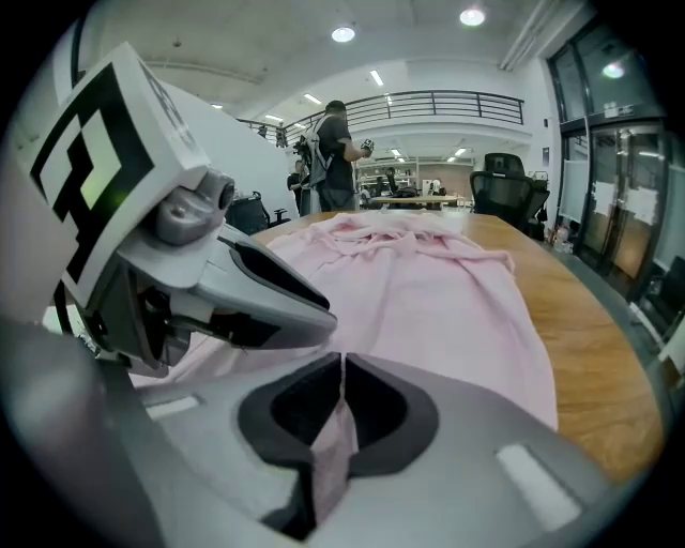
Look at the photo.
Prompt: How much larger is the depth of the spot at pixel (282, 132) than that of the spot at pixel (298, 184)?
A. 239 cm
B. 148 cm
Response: B. 148 cm

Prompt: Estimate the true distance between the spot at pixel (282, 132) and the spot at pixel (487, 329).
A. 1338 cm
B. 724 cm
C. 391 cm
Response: B. 724 cm

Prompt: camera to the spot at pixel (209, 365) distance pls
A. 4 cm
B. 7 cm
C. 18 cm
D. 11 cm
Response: D. 11 cm

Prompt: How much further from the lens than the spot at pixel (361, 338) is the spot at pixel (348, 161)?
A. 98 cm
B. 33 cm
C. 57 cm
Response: A. 98 cm

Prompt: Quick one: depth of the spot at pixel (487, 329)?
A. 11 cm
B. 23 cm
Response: A. 11 cm

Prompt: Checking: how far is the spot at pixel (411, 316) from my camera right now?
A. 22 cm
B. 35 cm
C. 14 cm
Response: C. 14 cm

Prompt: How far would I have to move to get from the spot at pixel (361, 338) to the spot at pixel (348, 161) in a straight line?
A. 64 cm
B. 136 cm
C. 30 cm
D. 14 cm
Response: B. 136 cm

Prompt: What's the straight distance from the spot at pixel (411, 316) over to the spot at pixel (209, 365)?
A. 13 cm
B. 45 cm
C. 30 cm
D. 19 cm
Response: D. 19 cm

